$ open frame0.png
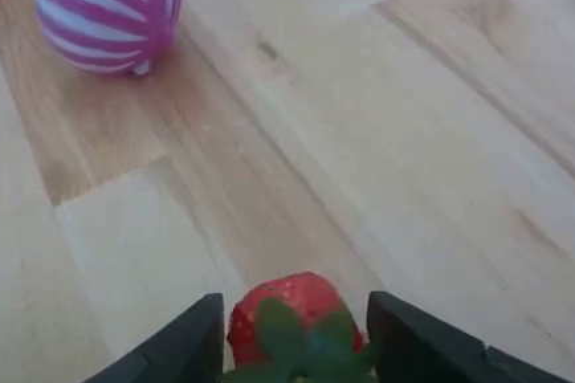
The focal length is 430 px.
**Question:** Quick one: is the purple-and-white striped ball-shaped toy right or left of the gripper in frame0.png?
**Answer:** left

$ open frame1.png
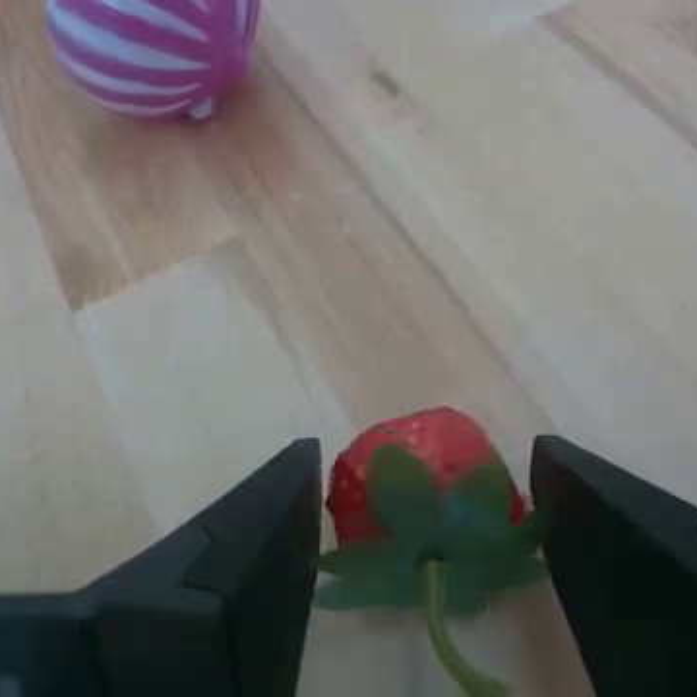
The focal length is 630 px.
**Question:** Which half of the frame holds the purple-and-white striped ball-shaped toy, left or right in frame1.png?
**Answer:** left

